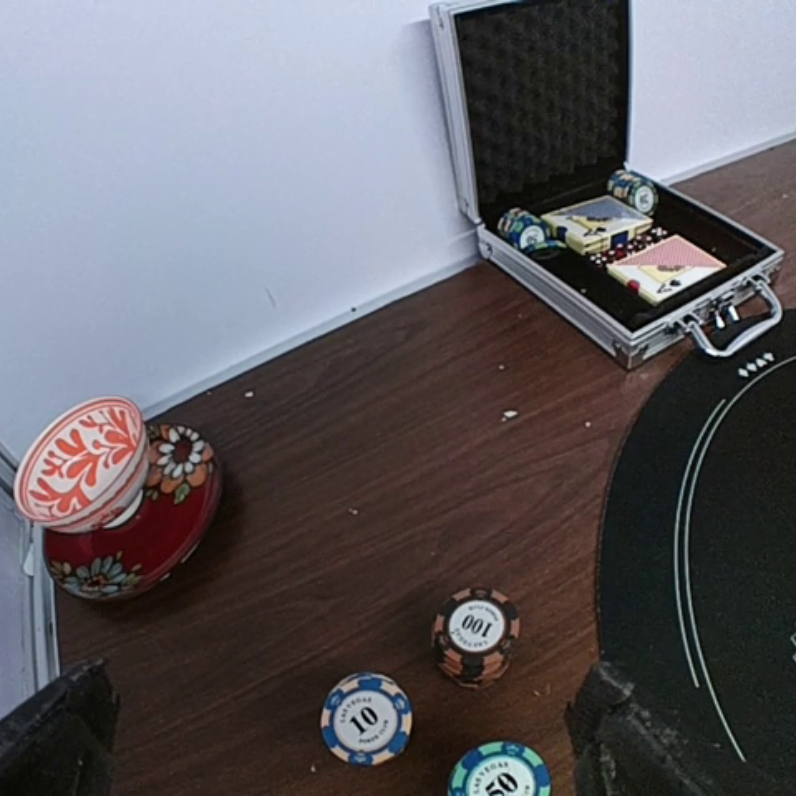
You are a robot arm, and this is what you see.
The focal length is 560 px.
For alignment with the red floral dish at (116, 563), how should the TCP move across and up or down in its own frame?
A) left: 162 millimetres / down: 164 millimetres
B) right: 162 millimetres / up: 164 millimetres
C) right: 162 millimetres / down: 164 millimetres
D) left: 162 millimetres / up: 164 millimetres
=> A) left: 162 millimetres / down: 164 millimetres
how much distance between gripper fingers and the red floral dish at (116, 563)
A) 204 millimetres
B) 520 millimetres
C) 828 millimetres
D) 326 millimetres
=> D) 326 millimetres
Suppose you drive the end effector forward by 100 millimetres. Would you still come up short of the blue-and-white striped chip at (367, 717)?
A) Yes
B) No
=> B) No
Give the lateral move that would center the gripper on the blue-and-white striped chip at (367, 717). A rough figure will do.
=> Right: 11 millimetres.
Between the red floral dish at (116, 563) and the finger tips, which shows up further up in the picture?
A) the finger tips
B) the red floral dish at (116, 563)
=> B) the red floral dish at (116, 563)
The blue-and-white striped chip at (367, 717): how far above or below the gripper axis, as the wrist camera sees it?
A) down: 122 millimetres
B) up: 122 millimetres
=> A) down: 122 millimetres
